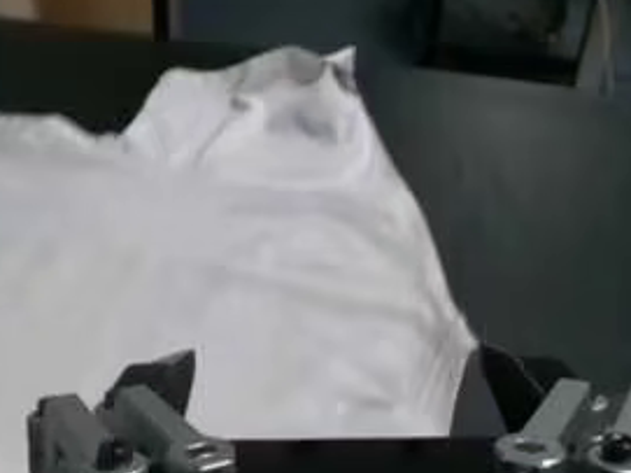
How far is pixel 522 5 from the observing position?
3078mm

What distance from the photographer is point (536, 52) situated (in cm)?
268.9

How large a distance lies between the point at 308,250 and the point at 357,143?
4.94 inches

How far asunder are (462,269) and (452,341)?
66 millimetres

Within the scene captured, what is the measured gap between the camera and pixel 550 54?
2.70 metres

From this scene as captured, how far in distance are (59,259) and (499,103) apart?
37.4 centimetres

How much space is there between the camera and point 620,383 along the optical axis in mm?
393

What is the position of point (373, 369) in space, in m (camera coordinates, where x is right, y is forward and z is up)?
(0.029, 0.384, -0.065)

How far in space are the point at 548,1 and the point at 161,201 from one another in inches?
119.48

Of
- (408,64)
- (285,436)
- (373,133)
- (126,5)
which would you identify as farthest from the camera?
(408,64)

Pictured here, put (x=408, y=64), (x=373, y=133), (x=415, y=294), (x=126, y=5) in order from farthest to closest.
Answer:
(x=408, y=64), (x=126, y=5), (x=373, y=133), (x=415, y=294)

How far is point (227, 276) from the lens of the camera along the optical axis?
434 millimetres

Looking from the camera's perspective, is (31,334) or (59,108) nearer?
(31,334)

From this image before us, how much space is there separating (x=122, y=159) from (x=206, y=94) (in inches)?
4.34

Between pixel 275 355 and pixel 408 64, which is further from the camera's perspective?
pixel 408 64

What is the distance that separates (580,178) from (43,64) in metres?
0.45

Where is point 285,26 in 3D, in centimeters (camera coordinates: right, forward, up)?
(-11.2, 278.2, 77.3)

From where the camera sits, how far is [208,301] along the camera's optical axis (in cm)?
41.8

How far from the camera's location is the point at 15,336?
15.36 inches

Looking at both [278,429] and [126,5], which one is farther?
[126,5]

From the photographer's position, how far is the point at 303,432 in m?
0.36

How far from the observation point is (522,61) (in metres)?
2.52

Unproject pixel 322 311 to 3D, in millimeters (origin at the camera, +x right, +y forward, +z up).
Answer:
(4, 416, -39)
